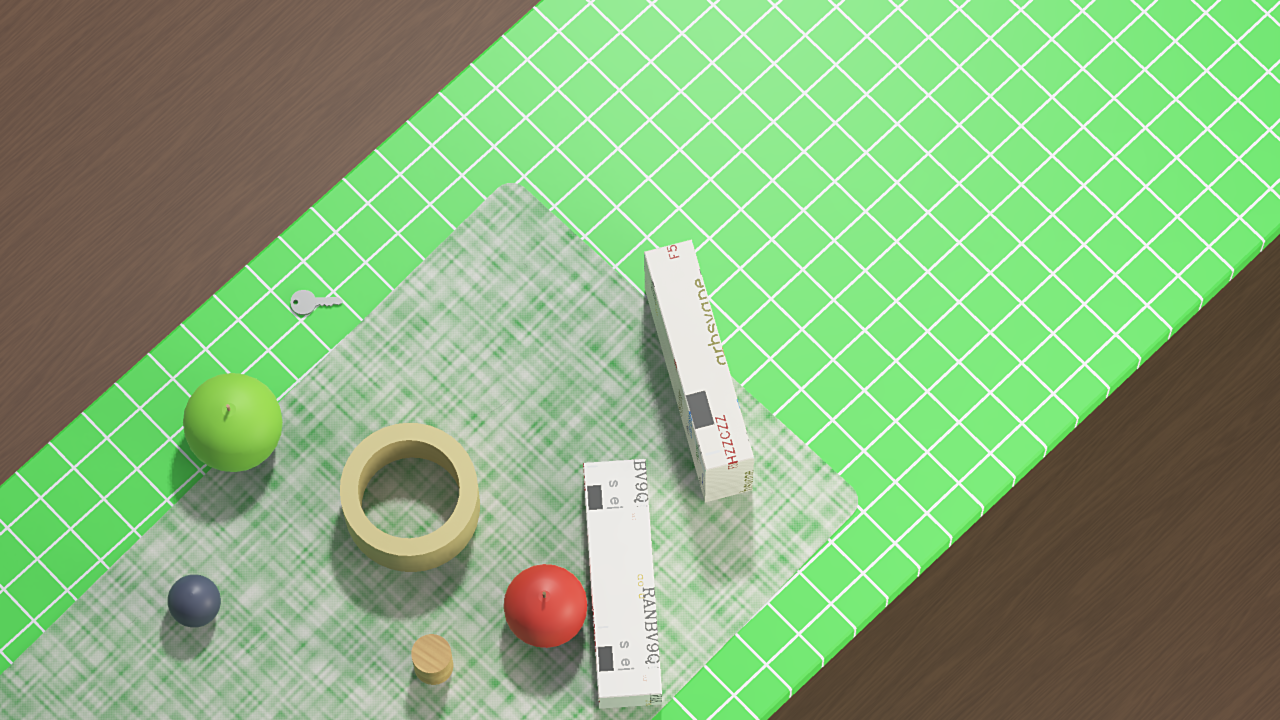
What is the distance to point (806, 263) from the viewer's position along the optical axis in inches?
153.16

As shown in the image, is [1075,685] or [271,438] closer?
[271,438]

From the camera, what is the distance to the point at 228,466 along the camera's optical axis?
3802 millimetres

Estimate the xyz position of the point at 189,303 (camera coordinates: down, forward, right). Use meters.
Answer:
(-0.051, 4.607, -0.408)

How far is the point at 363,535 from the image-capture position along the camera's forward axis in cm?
377.9

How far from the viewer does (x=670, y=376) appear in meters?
3.853

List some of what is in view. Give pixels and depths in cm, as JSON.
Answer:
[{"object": "key", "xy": [310, 302], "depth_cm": 388.0}]

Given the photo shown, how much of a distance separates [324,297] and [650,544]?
0.324m

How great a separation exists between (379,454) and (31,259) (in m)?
0.902

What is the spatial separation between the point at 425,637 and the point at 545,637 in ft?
0.292

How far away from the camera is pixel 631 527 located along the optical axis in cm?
379.2

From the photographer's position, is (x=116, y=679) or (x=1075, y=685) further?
(x=1075, y=685)

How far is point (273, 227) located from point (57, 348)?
0.736 feet

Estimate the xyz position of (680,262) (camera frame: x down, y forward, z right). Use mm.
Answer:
(-73, 3794, 30)

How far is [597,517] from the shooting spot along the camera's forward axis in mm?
3794

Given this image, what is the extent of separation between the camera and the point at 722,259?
12.768 ft

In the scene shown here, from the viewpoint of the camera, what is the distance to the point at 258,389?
12.473 ft
